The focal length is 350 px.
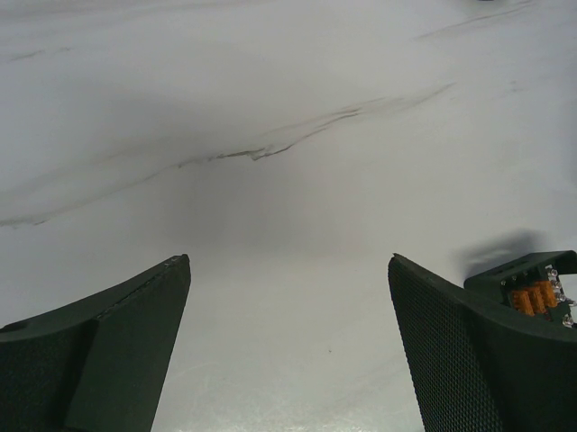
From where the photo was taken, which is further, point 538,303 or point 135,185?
point 538,303

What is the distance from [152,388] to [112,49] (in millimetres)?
209

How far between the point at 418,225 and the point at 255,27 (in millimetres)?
192

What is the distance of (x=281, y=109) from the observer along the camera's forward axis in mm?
253

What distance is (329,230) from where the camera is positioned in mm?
250

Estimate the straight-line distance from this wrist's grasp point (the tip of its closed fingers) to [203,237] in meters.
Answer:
0.088

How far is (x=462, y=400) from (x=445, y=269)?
208 millimetres

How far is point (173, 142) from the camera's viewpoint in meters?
0.227

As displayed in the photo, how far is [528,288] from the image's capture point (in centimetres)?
26.0

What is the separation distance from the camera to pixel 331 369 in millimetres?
236

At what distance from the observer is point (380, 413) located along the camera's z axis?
242 mm

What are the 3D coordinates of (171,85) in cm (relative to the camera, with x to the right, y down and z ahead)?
(-7.7, -8.8, 23.2)

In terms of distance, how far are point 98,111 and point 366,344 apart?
23.3 cm

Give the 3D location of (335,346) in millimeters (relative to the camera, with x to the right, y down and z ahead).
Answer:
(32, 88, 240)

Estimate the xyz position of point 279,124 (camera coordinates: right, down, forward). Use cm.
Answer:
(-0.7, -6.6, 25.0)

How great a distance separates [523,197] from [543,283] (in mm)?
85

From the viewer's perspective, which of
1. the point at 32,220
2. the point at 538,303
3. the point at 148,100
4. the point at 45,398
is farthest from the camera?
the point at 538,303

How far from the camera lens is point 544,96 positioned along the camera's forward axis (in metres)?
0.339

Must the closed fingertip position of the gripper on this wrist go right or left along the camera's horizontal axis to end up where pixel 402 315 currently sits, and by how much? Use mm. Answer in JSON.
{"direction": "right", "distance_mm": 49}

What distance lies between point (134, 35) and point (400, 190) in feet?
0.710

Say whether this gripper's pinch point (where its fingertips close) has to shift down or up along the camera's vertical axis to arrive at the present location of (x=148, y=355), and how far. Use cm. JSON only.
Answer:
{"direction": "down", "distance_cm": 2.6}

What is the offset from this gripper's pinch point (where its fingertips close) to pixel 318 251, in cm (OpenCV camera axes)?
(2.7, 0.6, 9.6)

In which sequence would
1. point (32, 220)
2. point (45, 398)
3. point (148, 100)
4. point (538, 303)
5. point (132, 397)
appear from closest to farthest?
point (45, 398), point (132, 397), point (32, 220), point (148, 100), point (538, 303)

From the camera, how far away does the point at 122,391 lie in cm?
9.5

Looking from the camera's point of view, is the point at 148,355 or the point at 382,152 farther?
the point at 382,152

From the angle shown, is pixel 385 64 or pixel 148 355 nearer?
pixel 148 355

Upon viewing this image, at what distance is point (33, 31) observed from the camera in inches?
8.35
